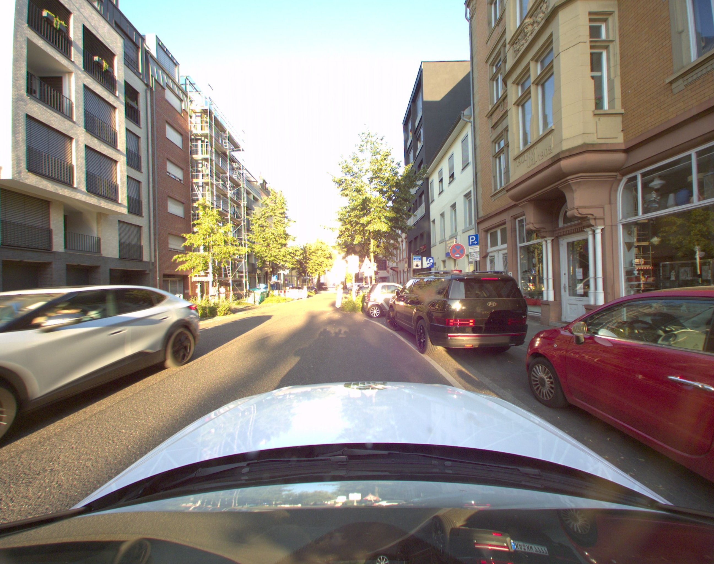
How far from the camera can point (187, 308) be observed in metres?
5.50

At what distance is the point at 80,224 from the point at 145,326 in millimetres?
15856

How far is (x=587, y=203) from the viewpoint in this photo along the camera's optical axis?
6696 millimetres

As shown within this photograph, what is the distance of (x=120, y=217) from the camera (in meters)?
15.7

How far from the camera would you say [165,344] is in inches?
185

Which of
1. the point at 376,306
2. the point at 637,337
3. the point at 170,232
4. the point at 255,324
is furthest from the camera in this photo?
the point at 170,232

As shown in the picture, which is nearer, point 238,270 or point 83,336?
point 83,336

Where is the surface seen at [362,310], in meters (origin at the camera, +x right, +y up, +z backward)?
(0.01, -1.61, -14.48)

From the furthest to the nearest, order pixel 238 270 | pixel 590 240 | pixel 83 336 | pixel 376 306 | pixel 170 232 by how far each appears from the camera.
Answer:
pixel 238 270, pixel 170 232, pixel 376 306, pixel 590 240, pixel 83 336

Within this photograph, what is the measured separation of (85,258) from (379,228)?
50.3 feet

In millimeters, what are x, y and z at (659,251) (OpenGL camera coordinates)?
(11351, 1087, -10182)

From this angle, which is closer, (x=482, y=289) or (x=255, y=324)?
(x=482, y=289)

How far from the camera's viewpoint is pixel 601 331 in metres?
2.69

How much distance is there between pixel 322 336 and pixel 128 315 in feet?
14.3

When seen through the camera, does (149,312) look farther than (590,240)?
No

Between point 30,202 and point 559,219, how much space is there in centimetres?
2057

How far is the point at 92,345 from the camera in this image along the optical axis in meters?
3.52

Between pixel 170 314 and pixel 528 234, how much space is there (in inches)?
471

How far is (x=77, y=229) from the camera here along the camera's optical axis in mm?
14461

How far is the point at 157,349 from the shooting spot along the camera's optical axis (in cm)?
451

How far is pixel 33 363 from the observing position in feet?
9.74

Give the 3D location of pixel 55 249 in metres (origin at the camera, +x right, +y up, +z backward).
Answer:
(-14.02, 1.41, -12.21)

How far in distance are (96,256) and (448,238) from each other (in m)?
20.4
